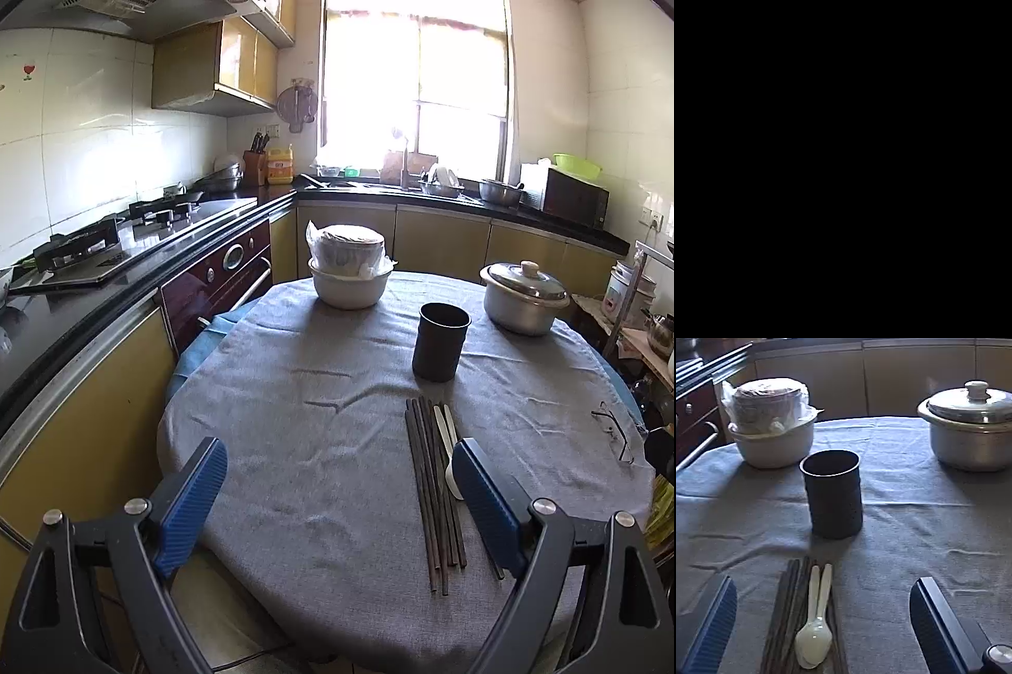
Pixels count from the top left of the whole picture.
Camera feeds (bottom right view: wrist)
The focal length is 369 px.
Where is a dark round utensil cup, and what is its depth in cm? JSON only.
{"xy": [833, 494], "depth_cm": 47.5}
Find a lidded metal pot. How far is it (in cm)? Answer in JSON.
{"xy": [976, 428], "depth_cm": 54.7}
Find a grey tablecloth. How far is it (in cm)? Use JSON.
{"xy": [963, 542], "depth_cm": 46.5}
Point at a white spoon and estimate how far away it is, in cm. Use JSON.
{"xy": [813, 641], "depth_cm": 34.4}
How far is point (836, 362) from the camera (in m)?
1.345
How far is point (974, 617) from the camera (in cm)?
35.1
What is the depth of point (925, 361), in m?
1.274
